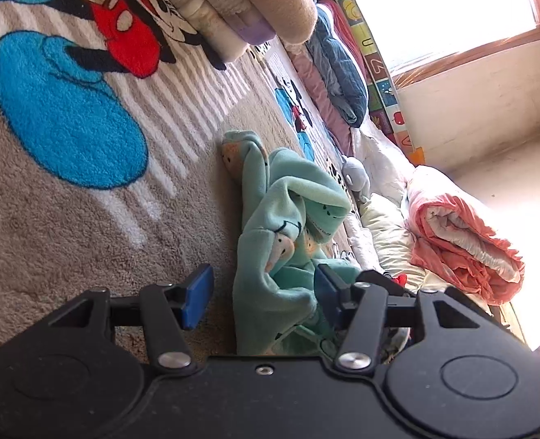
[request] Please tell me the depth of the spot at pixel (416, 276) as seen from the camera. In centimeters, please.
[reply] around 84.5 centimeters
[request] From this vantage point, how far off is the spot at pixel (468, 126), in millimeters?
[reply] around 1605 millimeters
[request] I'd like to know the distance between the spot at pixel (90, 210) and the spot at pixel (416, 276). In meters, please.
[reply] around 0.912 meters
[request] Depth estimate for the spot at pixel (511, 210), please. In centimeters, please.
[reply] around 135.4 centimeters
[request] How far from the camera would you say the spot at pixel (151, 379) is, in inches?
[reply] around 2.2 inches
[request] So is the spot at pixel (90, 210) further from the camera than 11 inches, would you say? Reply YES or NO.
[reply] NO
